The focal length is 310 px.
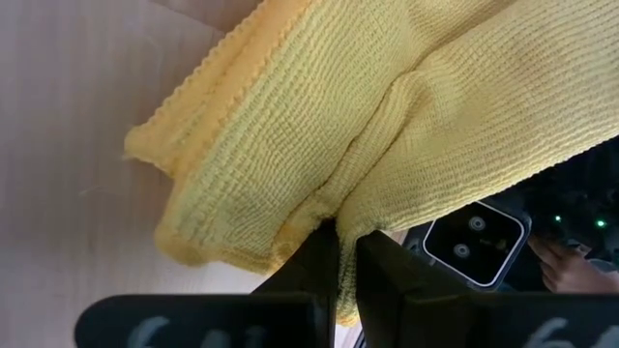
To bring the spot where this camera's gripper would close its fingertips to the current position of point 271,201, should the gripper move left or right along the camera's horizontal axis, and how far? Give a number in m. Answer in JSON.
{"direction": "left", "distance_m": 0.022}

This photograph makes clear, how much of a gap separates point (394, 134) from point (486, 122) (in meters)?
0.03

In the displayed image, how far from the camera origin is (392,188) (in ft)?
0.31

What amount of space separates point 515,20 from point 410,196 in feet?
0.20

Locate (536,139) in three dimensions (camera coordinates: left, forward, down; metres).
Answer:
(-0.064, 0.088, -0.011)

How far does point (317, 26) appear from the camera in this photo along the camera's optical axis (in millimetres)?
80

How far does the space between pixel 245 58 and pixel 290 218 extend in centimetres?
4.9

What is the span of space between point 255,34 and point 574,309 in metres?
0.08

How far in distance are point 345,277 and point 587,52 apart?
93 mm

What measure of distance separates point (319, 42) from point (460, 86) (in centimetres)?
4.7

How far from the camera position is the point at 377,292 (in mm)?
71

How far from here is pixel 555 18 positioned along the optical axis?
0.09 m

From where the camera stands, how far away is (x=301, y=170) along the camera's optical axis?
0.09 meters

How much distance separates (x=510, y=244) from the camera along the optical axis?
18.9cm

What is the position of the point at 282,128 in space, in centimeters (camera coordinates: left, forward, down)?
(0.8, 8.6, -1.3)

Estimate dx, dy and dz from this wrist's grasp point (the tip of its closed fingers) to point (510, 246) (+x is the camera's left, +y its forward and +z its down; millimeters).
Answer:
(-110, 79, 23)

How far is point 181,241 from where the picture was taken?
3.44 inches

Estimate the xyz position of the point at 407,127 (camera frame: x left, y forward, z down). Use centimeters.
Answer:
(-3.0, 9.9, -1.6)

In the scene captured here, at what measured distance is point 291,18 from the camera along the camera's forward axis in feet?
0.25

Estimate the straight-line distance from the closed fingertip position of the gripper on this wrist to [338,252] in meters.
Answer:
0.03

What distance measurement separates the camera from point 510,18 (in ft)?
0.30

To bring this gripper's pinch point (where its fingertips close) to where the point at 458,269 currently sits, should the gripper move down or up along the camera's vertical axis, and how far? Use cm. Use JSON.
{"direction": "down", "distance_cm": 4.1}
